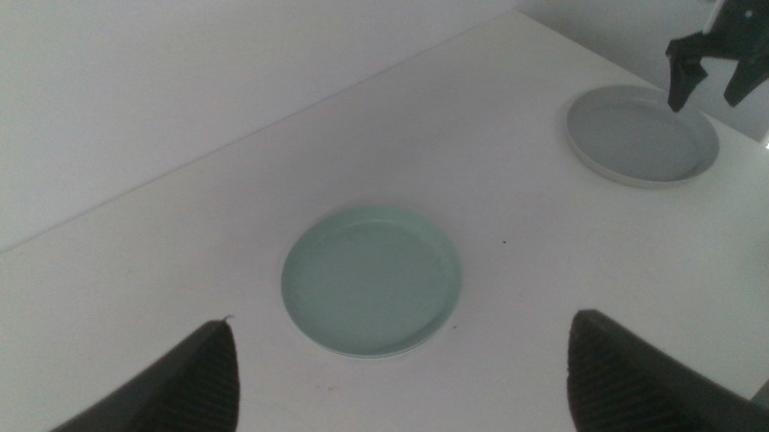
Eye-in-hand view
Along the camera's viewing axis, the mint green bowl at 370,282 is fifty-seven centimetres out.
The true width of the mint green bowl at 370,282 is eighteen centimetres.
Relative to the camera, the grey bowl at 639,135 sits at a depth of sixty-nine centimetres.
